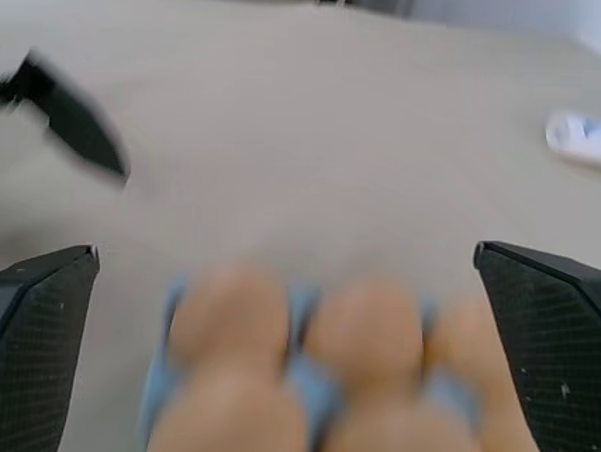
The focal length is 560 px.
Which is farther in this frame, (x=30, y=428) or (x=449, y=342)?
(x=449, y=342)

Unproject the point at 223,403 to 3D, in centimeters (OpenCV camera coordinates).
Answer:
(-2.1, 4.8, 15.0)

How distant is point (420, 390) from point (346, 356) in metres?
0.026

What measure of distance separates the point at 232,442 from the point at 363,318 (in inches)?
2.82

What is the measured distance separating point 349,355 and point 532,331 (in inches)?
4.33

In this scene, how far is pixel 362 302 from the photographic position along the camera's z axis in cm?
20.3

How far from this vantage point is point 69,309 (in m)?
0.086

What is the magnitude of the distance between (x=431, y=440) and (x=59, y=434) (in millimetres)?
108

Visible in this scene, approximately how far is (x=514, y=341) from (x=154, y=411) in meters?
0.119

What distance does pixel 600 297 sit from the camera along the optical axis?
0.244 ft

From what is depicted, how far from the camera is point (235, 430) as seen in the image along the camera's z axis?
146mm

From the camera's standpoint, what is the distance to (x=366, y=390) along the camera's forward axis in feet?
0.589

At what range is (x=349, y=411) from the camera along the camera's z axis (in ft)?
0.561

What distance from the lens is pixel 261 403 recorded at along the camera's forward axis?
15.0 cm

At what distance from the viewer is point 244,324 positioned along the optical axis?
187 millimetres

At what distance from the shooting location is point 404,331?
0.196 m

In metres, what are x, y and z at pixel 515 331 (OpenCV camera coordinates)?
(0.034, 0.017, 0.092)

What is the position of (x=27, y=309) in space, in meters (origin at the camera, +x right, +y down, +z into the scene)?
(-0.035, 0.011, 0.070)
